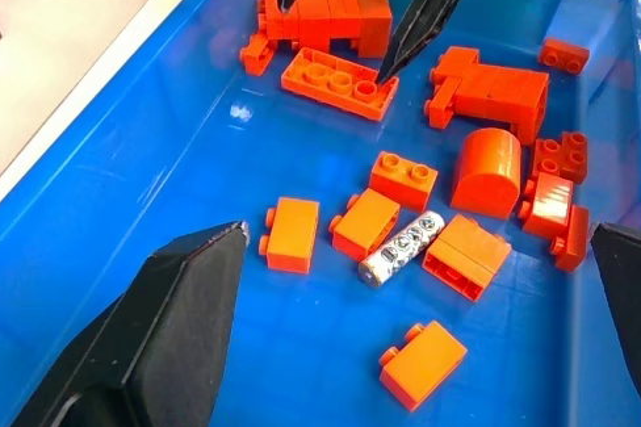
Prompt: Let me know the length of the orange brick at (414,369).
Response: 3.2 cm.

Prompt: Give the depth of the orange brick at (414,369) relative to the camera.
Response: 19.4 cm.

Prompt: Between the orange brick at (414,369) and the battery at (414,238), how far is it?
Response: 5.9 cm.

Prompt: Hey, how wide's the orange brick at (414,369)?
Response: 1.8 cm.

